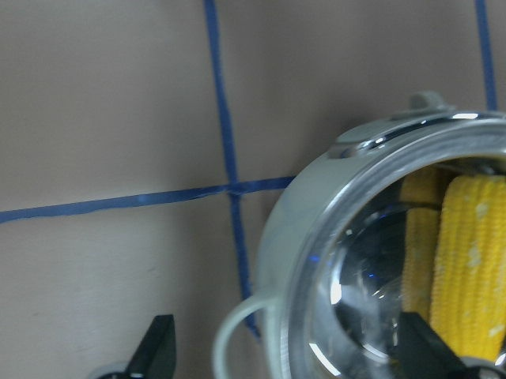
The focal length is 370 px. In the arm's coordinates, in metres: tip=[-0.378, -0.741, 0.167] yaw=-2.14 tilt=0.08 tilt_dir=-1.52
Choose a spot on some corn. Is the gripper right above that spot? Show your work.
Corn: pixel (468, 305)
Going straight down, the gripper lands at: (267, 274)
Offset right in the image ≈ 0.136 m
Offset up in the image ≈ -0.027 m
Image right, in the arm's axes = (cos(yaw), sin(yaw)) = (cos(-2.14), sin(-2.14)) = (-0.539, -0.842)
Image up, in the arm's axes = (-sin(yaw), cos(yaw)) = (0.842, -0.539)
Move = offset right * image right + offset up * image up = 0.136 * (-0.539, -0.842) + (-0.027) * (0.842, -0.539) = (-0.096, -0.100) m
New position = tip + move = (-0.378, -0.741) + (-0.096, -0.100) = (-0.474, -0.841) m
Length of the move = sqrt((-0.096)^2 + (-0.100)^2) = 0.139 m
Lined up (within 0.02 m)? 0.139 >= 0.02, so no
